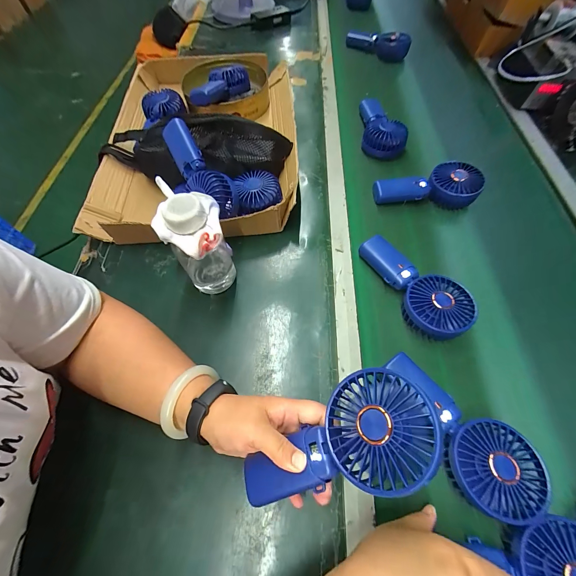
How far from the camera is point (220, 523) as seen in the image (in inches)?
10.80

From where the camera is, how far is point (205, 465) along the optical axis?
292 mm

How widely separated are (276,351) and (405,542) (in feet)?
0.716

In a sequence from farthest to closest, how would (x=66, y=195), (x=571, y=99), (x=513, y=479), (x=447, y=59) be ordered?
(x=66, y=195), (x=447, y=59), (x=571, y=99), (x=513, y=479)

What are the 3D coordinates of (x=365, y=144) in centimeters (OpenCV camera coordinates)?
(15.9, -29.2, 55.2)

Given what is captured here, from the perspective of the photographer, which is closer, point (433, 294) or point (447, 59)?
point (433, 294)

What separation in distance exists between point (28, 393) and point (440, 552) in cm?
35.4

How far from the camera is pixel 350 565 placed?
21.4cm

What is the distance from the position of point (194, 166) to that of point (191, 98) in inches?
8.88

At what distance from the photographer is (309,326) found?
0.375 metres

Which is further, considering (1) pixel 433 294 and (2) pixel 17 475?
(1) pixel 433 294

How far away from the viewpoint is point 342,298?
0.404m

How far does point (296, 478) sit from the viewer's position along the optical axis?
9.07 inches

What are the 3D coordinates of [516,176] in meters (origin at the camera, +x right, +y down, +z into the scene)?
(0.450, -0.219, 0.535)

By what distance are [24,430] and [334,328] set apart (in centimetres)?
31.5

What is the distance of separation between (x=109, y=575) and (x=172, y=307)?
285mm

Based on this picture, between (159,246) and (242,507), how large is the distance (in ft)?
1.217

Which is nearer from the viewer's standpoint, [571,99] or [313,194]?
[313,194]

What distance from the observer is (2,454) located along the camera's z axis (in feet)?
0.614

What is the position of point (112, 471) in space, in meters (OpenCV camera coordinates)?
(-0.192, 0.201, 0.297)

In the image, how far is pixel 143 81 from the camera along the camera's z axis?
1.943 ft

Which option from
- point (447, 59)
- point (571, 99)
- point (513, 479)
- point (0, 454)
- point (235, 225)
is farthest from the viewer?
point (447, 59)

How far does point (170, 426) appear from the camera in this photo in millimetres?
275
